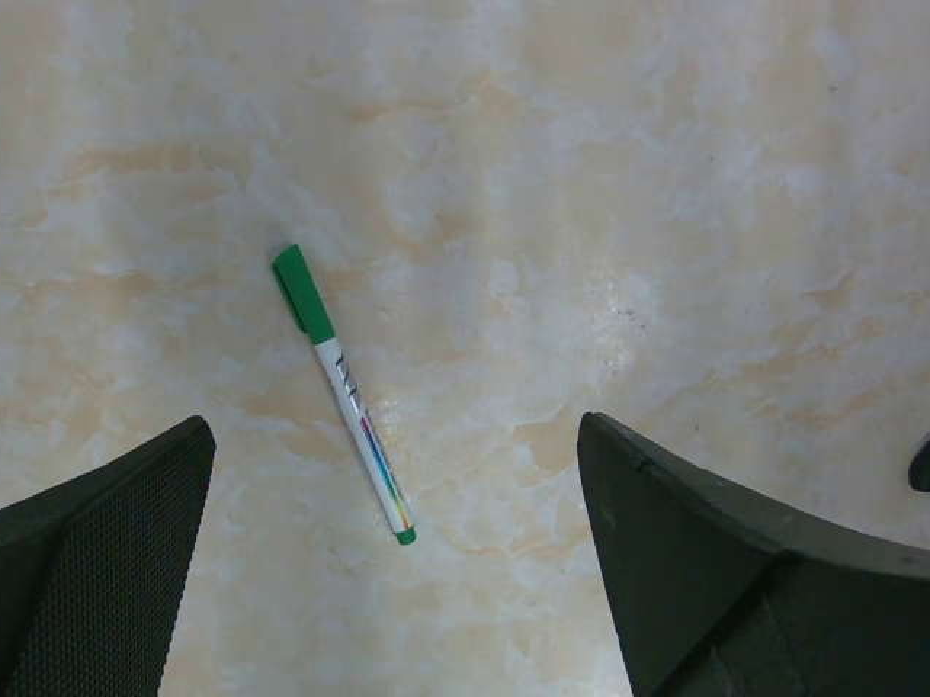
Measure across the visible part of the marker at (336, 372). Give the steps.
Physical size ≈ 14.0 cm
Endpoints: (282, 252), (412, 542)
Apparent size = √((412 − 282)² + (542 − 252)²) = 318 px
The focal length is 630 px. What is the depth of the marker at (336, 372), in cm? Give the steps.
Depth = focal length × physical size / apparent size = 630 × 14.0 / 318 = 27.7 cm
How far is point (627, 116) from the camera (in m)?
0.27
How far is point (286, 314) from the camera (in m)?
0.27
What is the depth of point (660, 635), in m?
0.10
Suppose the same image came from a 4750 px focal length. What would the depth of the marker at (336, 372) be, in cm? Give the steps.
Depth = focal length × physical size / apparent size = 4750 × 14.0 / 318 = 209.1 cm
